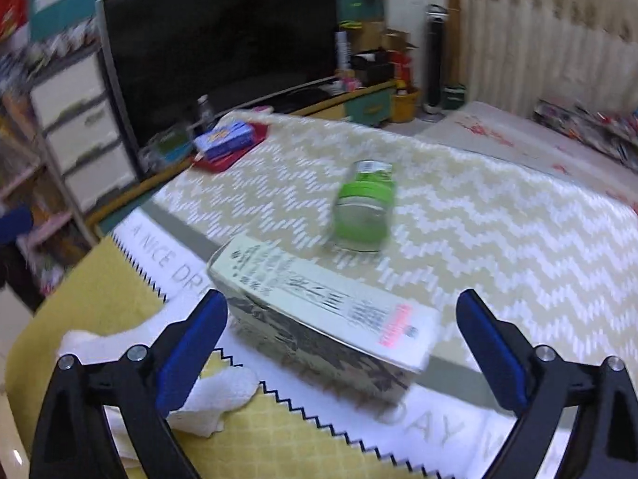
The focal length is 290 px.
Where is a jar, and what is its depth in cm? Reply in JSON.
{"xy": [363, 207], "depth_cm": 21.7}
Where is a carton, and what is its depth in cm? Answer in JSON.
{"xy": [325, 315], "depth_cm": 11.8}
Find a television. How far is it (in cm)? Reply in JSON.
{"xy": [222, 47], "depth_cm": 124.8}
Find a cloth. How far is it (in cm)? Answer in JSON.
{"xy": [217, 393], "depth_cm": 13.2}
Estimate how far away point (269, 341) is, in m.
0.17
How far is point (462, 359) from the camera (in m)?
0.16
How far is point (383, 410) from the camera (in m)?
0.14
